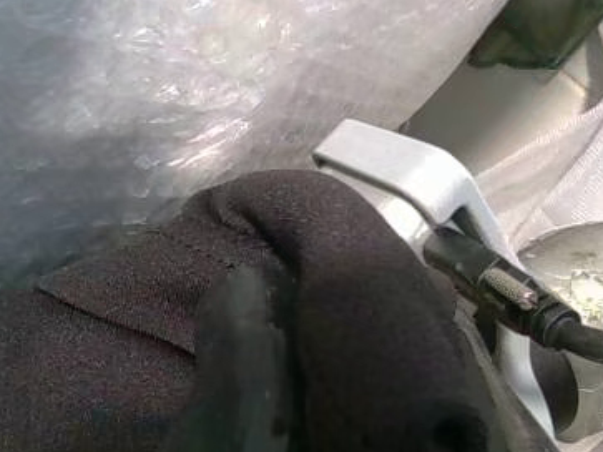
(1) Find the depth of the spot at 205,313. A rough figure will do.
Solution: 9 centimetres.
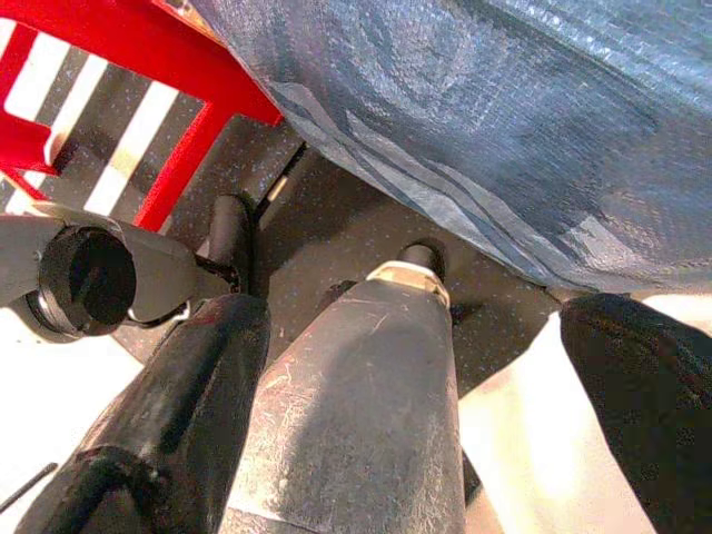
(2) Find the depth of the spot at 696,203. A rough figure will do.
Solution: 13 centimetres.
